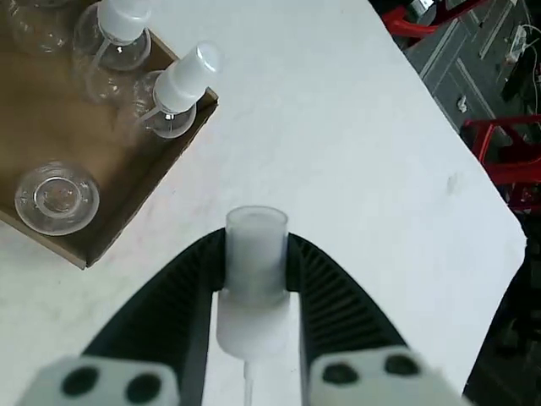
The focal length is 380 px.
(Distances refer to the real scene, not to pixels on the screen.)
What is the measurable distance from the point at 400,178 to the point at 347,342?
40.1 cm

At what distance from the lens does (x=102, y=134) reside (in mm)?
305

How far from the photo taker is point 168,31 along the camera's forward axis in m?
0.34

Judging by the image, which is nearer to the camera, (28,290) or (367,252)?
(28,290)

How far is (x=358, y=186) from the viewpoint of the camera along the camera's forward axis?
43.3 cm

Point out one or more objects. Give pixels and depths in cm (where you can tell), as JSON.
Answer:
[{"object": "uncapped bottle", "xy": [56, 195]}, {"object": "cardboard box", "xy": [139, 183], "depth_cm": 31.5}]

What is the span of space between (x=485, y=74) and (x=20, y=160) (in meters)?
1.95

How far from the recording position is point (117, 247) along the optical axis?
1.017 ft

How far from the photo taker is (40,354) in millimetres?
276

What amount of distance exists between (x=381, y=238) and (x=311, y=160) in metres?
0.13

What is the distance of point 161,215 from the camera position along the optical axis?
1.073ft

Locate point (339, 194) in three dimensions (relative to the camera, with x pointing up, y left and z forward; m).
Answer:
(0.009, -0.067, 0.419)

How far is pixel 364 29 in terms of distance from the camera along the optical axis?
444 mm

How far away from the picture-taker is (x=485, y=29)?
5.822ft

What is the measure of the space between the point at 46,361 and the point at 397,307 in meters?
0.36

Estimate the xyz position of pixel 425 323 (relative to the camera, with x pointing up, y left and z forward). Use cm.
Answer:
(-14.9, -18.2, 47.4)

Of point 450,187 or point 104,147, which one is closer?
point 104,147

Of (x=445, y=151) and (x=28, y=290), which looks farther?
(x=445, y=151)
